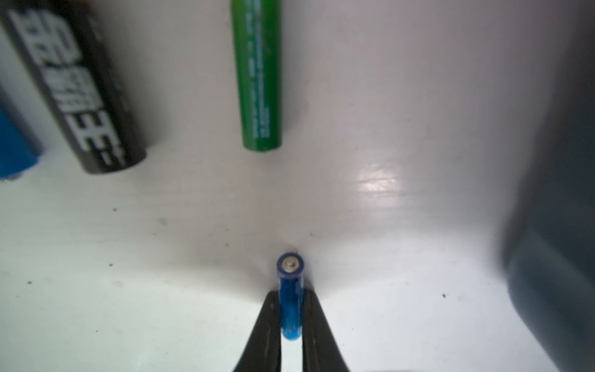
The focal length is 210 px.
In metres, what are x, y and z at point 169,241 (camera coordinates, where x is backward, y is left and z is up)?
(-0.079, 0.047, -0.021)

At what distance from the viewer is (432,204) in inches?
2.70

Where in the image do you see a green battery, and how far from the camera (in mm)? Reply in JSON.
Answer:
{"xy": [258, 80], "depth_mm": 43}

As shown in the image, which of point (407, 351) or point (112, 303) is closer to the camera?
point (112, 303)

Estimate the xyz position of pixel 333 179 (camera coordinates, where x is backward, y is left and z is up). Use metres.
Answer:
(-0.065, -0.012, 0.001)

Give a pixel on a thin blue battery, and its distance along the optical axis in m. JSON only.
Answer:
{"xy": [291, 290], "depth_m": 0.081}

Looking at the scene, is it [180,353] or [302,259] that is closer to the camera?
[302,259]

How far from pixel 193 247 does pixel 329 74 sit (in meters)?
0.074

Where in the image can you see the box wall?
[563,225]

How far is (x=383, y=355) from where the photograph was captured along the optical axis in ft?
0.395

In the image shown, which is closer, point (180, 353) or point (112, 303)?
point (112, 303)

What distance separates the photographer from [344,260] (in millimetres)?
83

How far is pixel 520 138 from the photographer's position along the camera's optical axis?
0.187 feet

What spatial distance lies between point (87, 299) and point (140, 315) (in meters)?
0.024

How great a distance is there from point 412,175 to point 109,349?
0.182 metres

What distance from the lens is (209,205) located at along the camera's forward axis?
0.070 meters

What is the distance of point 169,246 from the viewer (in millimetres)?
80

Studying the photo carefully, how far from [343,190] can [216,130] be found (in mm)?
41

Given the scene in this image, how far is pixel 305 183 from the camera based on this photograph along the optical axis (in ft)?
0.216

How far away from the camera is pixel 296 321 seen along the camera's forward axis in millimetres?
90
